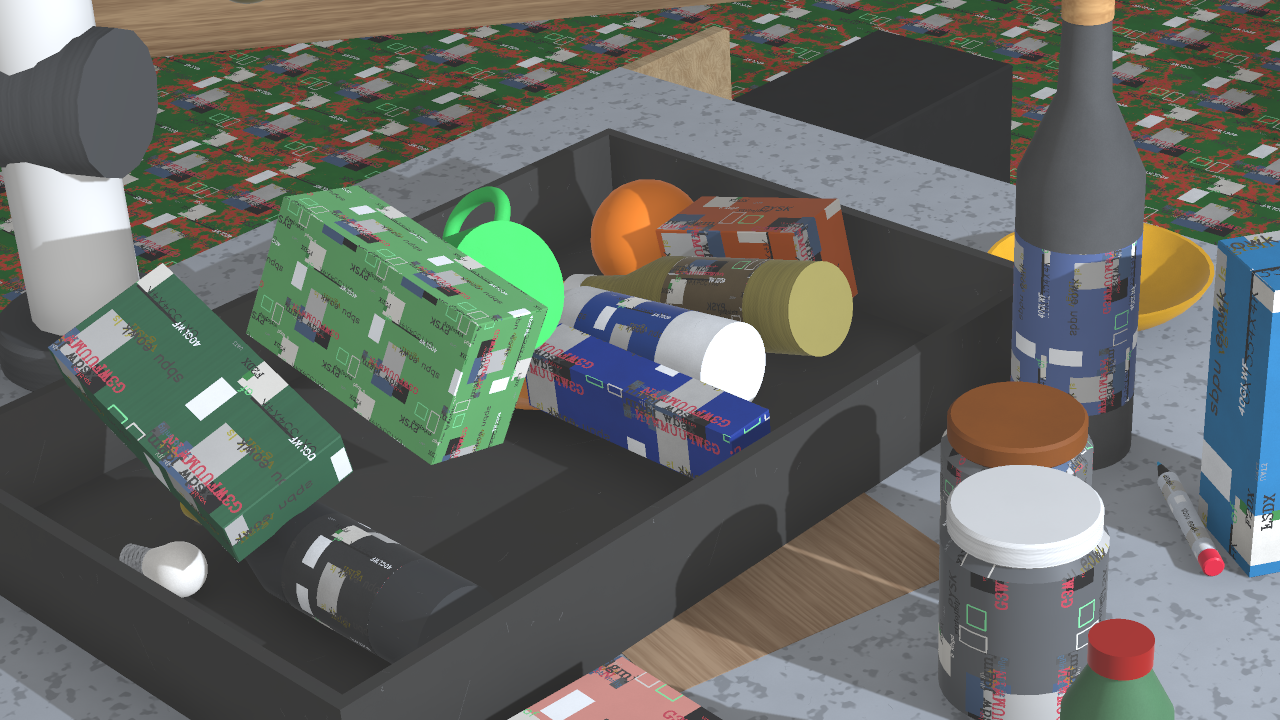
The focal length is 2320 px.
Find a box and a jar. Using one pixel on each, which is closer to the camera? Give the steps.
Box: at (640, 403), depth ~ 141.1 cm
Jar: at (1019, 590), depth ~ 116.6 cm
Depths: 116.6 < 141.1
Closer: jar
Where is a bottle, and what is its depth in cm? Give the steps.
Location: (1081, 239)
Edges: (1015, 232), (1142, 236)
Size in pixels = sqrt((1142 - 1015)**2 + (236 - 232)**2) = 127 px
Real size ~ 7.4 cm
Depth = focal length * real size / size in pixels = 2320 * 7.4 / 127 = 135.2 cm
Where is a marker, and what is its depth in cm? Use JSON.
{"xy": [1189, 522], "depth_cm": 135.8}
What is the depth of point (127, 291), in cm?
137.1
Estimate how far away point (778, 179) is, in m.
1.840
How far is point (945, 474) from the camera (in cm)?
129.2
